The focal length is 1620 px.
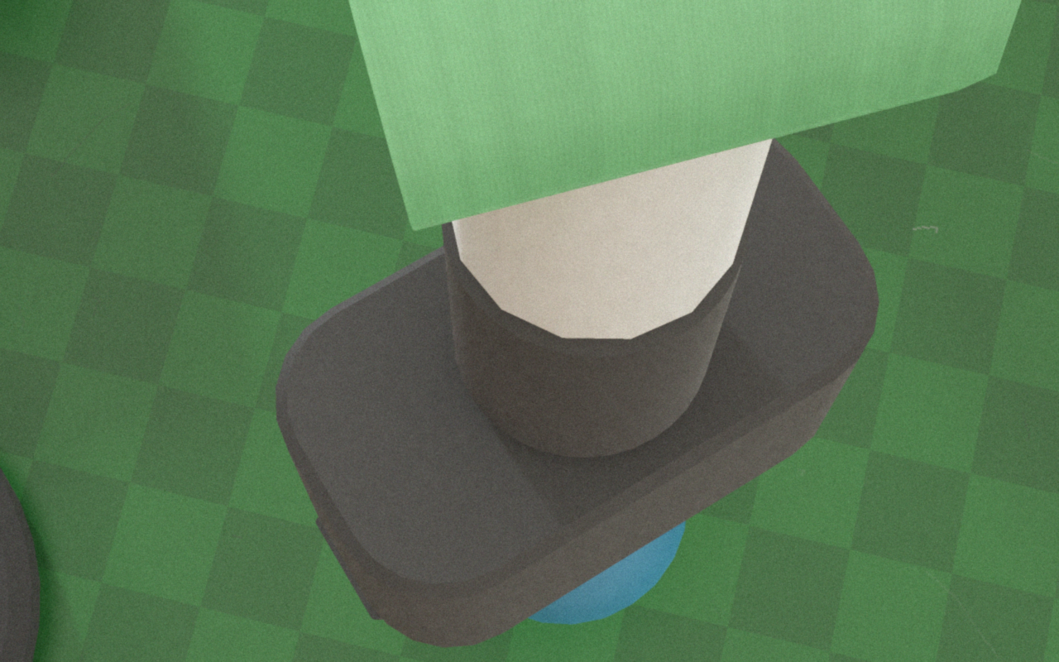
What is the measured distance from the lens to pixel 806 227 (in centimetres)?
28.3

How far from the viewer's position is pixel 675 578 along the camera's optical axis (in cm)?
47.4

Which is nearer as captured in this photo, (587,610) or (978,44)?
(978,44)

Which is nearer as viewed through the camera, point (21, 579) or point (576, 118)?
point (576, 118)

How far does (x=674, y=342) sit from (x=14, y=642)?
0.299 m

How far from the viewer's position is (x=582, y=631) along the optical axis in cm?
47.1

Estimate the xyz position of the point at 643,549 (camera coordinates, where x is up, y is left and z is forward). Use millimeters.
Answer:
(-47, -25, 353)

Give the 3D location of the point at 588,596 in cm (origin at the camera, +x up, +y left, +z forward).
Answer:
(-5.8, -1.3, 35.3)

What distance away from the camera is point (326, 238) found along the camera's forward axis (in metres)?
0.496

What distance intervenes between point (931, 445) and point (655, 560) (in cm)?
15.5

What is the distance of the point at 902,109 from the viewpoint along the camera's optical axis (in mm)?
502

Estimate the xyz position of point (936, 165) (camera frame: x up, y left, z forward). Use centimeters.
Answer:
(5.1, -12.5, 49.8)

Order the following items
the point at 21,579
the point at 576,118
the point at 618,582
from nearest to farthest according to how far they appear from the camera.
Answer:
the point at 576,118, the point at 618,582, the point at 21,579

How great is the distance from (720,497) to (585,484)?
0.177 feet

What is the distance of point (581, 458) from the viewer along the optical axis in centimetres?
26.8

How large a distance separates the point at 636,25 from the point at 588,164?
0.017 meters

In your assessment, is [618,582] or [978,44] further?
[618,582]

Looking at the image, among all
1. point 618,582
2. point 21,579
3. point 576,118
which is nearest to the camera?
point 576,118

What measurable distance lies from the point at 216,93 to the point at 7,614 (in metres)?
0.169

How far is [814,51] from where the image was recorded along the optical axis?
14.3cm

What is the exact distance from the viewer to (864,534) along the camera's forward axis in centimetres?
47.6

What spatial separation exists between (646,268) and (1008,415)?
0.316 metres

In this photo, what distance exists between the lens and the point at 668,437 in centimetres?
27.0
